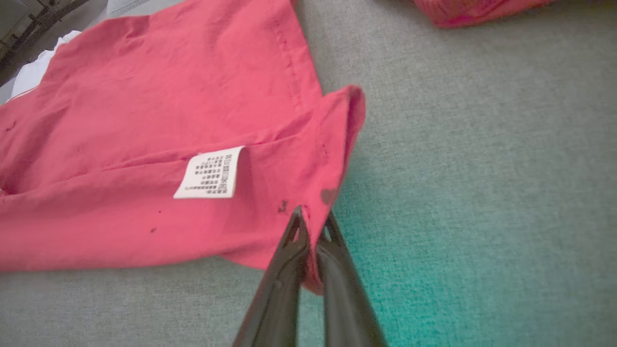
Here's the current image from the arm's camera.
Which is the far one, the cloth at (168, 120) or the point at (143, 262)?
cloth at (168, 120)
For the log: distance between the cloth at (168, 120) and the point at (132, 34)? [inches] Number only.
5.0
Is it the point at (531, 259) or the point at (191, 152) that's farther from the camera?
point at (191, 152)
